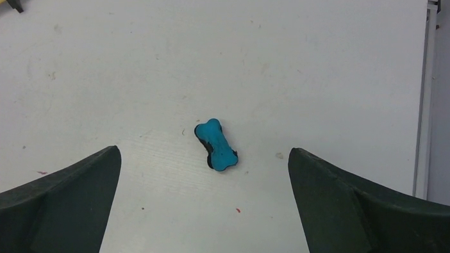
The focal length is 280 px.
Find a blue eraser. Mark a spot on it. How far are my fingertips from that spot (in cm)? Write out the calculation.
Where the fingertips would meet: at (203, 153), depth ≈ 14.9 cm
Blue eraser: at (222, 154), depth ≈ 38.3 cm
Forward = object depth − fingertip depth = 38.3 − 14.9 = 23.4 cm
Right of the fingertips ≈ 2.0 cm
Down from the fingertips ≈ 3.0 cm
Total distance = √(forward² + right² + down²) = √(23.4² + 2.0² + 3.0²) = 23.7 cm
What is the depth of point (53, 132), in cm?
44.1
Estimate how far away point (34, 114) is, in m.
0.455
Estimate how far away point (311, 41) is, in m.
0.452
